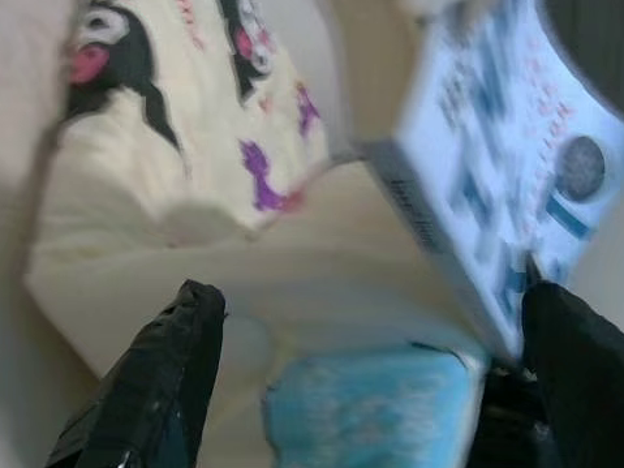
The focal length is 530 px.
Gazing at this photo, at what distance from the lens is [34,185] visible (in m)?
0.35

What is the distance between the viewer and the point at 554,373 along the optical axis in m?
0.09

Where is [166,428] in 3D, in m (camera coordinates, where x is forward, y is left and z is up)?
(0.070, 0.019, -0.026)

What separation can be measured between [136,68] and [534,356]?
432 mm

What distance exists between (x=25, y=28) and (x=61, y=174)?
0.440 feet

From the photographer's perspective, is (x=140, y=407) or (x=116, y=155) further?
(x=116, y=155)

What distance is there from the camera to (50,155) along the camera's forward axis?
37.5cm

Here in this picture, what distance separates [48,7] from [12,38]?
8.4 cm

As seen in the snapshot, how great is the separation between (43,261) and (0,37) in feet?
0.61

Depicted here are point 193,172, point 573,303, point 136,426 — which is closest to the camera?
point 136,426

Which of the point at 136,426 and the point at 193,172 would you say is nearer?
the point at 136,426

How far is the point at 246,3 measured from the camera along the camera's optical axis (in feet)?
2.86

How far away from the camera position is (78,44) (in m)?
0.48

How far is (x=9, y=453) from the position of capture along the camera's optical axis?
0.824 feet

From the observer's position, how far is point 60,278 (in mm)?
287

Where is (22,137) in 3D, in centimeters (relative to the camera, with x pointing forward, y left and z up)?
(35.5, 19.2, 6.4)

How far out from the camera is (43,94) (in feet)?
1.30

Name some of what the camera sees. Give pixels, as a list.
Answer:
- book (503, 136)
